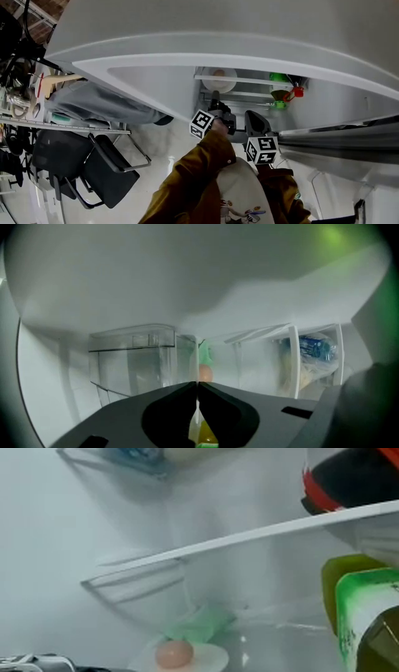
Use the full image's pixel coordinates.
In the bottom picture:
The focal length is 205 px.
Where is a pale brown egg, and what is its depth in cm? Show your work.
Location: (174, 650)
Opposite edges: (155, 654), (193, 654)
Apparent size = 193 − 155 = 38 px
Physical size ≈ 5.7 cm
Depth = focal length × physical size / apparent size = 205 × 5.7 / 38 = 30.8 cm
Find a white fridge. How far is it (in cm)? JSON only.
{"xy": [22, 502], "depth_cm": 20.3}
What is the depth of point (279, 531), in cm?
14.1
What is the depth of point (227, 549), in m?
0.460
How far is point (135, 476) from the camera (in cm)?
39.2
